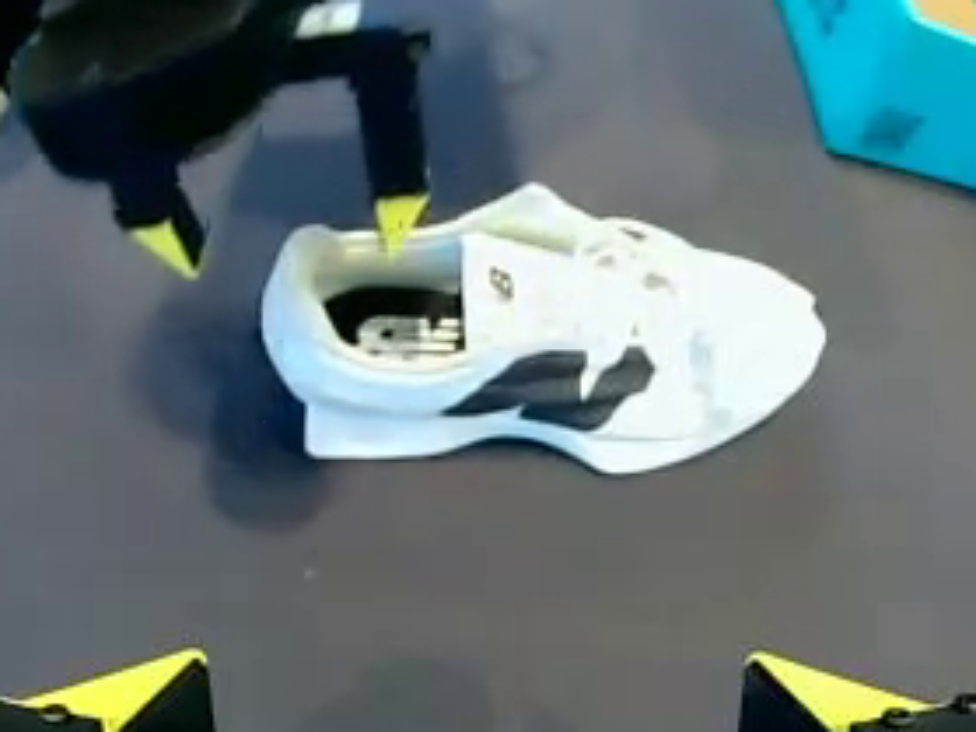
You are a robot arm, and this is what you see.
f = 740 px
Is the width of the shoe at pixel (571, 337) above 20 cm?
No
